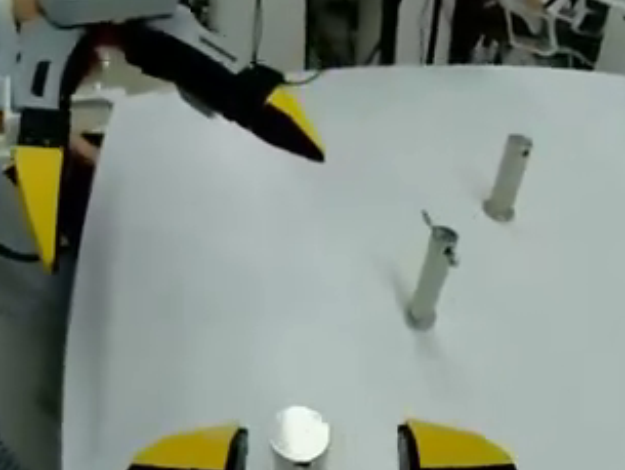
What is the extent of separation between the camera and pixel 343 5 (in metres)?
2.236

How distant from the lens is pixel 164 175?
35.0cm

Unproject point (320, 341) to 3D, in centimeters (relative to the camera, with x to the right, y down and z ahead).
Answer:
(0.5, 5.7, 23.0)

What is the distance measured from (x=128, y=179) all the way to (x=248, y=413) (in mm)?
238

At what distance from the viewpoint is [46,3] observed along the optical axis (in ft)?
0.539

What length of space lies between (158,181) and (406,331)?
232 millimetres

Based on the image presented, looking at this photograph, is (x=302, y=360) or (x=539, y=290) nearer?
(x=302, y=360)

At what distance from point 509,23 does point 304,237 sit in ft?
7.433

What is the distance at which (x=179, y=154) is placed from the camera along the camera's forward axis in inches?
14.82

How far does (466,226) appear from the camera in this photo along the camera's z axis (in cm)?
30.5

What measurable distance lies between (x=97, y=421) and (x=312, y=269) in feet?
0.511

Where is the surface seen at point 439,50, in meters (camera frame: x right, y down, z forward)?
(0.668, -0.968, 2.070)

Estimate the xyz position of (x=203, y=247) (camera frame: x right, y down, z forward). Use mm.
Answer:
(-72, 8, 284)

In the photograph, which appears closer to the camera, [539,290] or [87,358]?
[87,358]

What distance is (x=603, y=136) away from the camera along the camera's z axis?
1.463 feet

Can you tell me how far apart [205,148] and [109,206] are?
0.352ft

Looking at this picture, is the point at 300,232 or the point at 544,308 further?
the point at 300,232

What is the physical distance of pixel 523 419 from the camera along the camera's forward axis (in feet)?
0.625

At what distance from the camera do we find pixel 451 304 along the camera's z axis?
250 millimetres

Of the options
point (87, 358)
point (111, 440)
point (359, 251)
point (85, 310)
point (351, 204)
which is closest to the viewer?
point (111, 440)

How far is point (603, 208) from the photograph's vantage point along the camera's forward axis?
0.330 metres

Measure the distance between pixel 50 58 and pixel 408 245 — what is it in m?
0.243

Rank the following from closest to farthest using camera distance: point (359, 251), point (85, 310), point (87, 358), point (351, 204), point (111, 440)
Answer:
point (111, 440) < point (87, 358) < point (85, 310) < point (359, 251) < point (351, 204)
